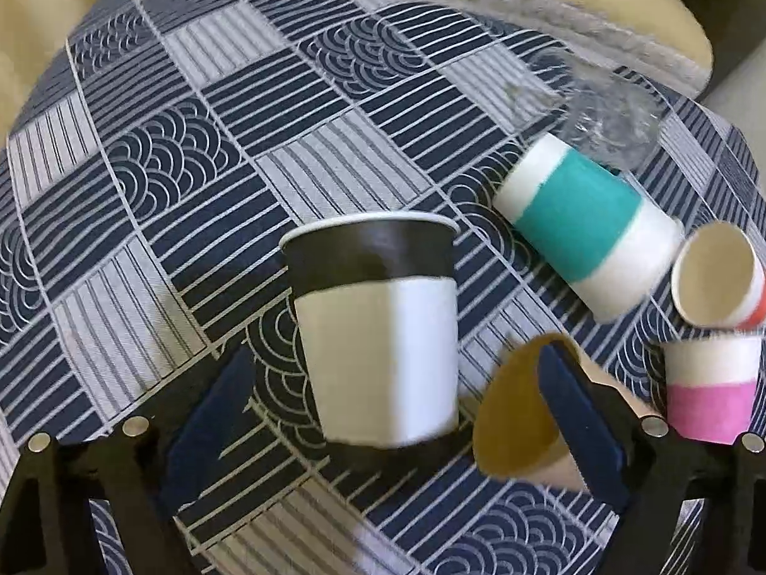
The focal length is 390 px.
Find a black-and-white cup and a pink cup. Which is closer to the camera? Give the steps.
Black-and-white cup: at (371, 279), depth ≈ 12.7 cm
Pink cup: at (711, 373), depth ≈ 16.0 cm
Compare the depths: 12.7 < 16.0
Closer to the camera: black-and-white cup
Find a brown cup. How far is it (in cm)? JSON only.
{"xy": [518, 442], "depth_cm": 14.6}
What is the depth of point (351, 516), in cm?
15.0
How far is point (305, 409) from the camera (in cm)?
16.7
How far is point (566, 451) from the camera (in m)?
0.123
